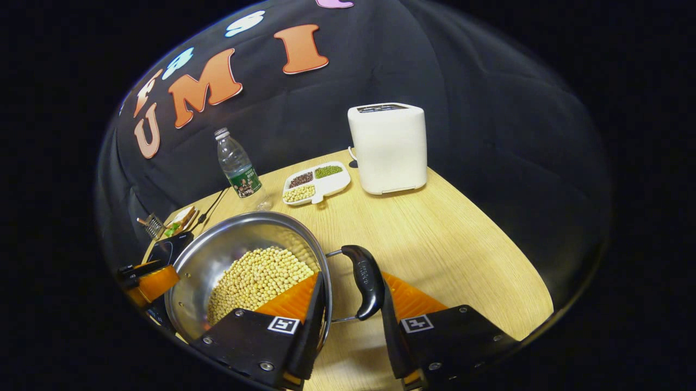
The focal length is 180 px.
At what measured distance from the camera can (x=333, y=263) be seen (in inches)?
8.51

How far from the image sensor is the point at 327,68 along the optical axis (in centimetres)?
44.2

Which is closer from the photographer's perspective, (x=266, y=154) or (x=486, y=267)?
(x=486, y=267)

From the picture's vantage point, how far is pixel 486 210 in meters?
0.553

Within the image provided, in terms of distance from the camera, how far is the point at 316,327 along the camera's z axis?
0.241 ft

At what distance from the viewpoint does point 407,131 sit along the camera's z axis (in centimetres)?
22.1

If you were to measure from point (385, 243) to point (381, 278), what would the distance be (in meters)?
0.112

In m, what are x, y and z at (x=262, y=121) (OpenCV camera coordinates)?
(-0.306, -0.321, 0.518)

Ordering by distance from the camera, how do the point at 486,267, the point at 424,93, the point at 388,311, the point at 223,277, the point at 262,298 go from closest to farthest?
the point at 388,311 < the point at 486,267 < the point at 262,298 < the point at 223,277 < the point at 424,93

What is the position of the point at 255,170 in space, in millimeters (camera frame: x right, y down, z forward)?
(-362, -130, 618)

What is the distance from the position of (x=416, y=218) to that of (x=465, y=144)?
0.519 meters

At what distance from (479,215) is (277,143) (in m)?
0.647

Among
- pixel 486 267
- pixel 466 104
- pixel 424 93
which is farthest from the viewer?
pixel 424 93

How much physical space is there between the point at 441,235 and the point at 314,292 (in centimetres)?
18.4

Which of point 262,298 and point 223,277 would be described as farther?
point 223,277

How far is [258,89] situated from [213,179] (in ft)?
1.473

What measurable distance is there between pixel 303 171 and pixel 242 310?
16.60 inches

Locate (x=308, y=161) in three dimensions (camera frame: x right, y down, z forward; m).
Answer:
(-0.129, -0.147, 0.562)

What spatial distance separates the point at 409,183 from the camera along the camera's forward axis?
27.9cm

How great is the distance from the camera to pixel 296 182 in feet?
1.376

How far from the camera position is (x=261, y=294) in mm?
173

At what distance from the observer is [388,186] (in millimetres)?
286

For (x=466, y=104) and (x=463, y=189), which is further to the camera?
(x=463, y=189)
